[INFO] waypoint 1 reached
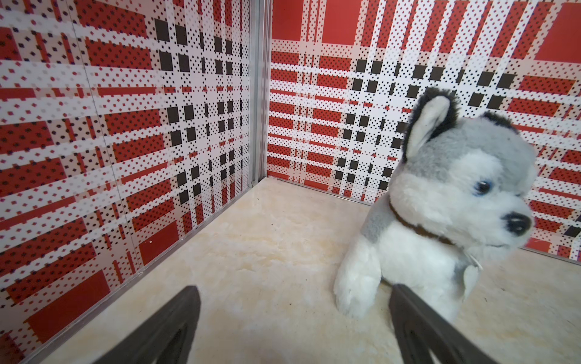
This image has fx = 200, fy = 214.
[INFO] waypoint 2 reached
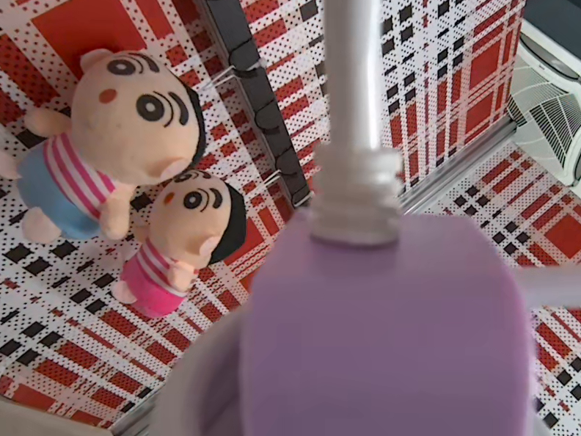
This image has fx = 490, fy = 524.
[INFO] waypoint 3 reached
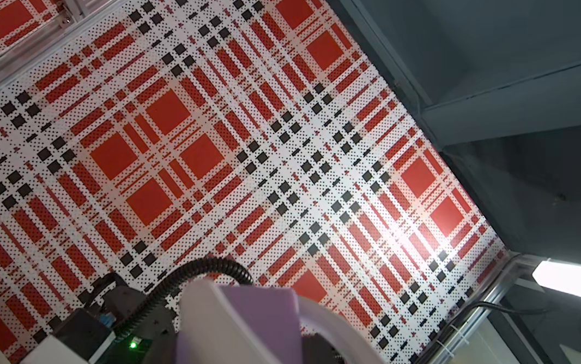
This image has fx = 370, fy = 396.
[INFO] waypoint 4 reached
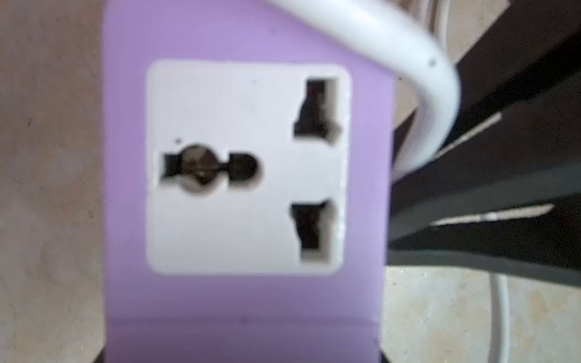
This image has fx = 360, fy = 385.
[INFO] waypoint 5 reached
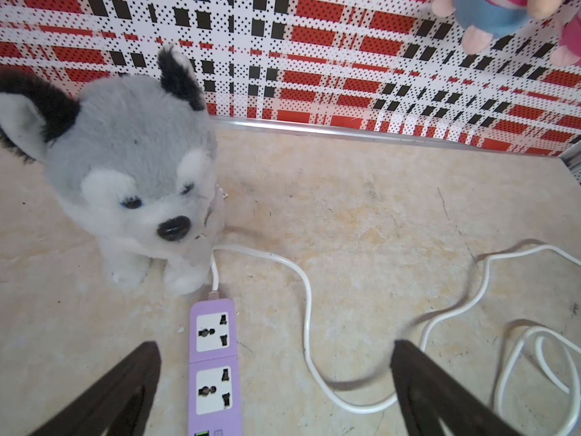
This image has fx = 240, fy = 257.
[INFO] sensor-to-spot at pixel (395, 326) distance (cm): 34.0
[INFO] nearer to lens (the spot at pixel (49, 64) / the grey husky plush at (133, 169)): grey husky plush at (133, 169)
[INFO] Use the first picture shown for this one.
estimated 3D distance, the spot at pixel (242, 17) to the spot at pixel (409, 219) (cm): 45.9
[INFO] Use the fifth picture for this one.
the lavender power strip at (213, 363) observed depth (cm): 24.9
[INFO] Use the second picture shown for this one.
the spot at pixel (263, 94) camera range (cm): 58.4
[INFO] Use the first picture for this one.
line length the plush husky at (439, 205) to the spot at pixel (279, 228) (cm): 26.4
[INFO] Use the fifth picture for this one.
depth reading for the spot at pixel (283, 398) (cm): 27.6
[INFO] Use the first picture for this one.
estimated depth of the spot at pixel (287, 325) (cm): 23.1
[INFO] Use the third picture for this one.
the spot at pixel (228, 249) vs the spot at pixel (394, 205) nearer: spot at pixel (228, 249)
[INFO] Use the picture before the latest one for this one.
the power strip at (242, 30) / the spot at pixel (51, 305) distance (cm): 19.9
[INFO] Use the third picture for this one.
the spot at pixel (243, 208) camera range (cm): 80.8
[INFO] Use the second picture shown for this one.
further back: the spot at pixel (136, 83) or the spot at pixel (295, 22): spot at pixel (295, 22)
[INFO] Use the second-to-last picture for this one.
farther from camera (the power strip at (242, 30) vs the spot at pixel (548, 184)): spot at pixel (548, 184)
